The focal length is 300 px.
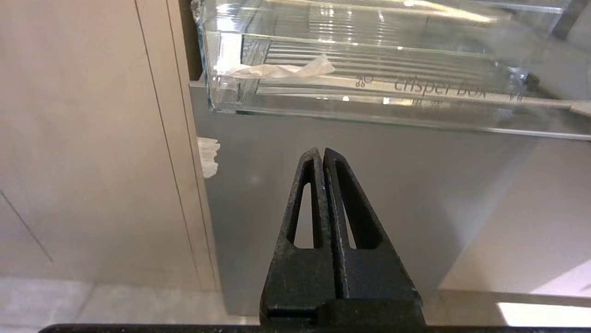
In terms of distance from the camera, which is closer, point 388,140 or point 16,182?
point 388,140

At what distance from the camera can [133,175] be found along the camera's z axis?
70.7 centimetres

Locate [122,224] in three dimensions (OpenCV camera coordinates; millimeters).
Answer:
(-483, 157, 815)

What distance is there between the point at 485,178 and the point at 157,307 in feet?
3.248

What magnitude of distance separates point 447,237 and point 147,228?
2.538 feet

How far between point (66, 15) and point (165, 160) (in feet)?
1.029

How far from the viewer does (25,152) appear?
0.676 metres

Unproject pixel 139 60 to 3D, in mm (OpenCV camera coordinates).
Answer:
(-289, -195, 540)

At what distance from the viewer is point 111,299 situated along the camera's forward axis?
960mm

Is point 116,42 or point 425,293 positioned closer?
point 116,42

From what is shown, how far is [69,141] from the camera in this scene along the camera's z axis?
0.652 metres

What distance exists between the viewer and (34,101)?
0.595 m

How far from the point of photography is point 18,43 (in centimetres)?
52.6

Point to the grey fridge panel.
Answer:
(370,185)

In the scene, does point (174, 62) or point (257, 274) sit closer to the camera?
point (174, 62)

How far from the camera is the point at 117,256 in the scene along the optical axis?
90.7cm

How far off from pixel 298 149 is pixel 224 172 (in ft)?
0.508

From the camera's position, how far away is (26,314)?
0.919 metres
